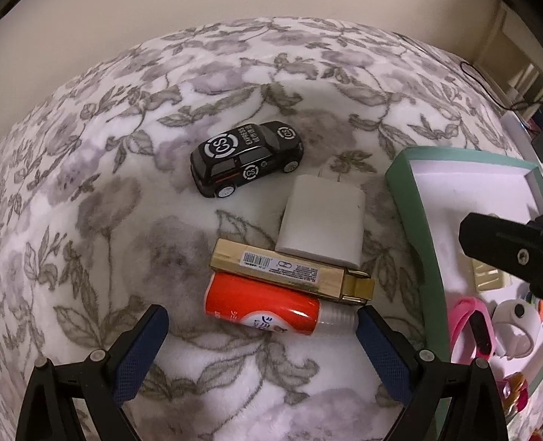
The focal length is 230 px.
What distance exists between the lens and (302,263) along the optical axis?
0.344 feet

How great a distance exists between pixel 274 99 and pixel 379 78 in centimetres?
12.7

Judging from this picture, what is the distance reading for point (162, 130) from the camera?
16.3 centimetres

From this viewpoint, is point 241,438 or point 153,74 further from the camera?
point 153,74

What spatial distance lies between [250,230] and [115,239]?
9.4 cm

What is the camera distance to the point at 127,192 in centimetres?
14.3

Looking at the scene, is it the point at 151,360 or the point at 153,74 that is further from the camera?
the point at 153,74

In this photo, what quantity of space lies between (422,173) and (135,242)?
0.209 meters

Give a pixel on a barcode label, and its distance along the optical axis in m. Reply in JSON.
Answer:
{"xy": [291, 272], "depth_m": 0.104}

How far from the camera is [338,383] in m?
0.099

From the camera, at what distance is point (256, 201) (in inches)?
5.47

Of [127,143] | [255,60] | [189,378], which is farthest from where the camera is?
[255,60]

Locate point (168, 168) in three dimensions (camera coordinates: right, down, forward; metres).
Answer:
(-0.072, -0.038, 0.149)

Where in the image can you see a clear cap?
[336, 320]

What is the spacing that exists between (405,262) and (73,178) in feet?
0.900

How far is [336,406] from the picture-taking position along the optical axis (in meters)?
0.094

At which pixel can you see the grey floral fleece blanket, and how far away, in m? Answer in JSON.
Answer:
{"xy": [112, 247], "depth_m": 0.128}

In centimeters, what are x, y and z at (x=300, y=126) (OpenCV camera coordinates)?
(2.2, -7.0, 16.1)

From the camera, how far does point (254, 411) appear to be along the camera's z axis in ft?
0.306

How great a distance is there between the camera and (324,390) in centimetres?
9.8
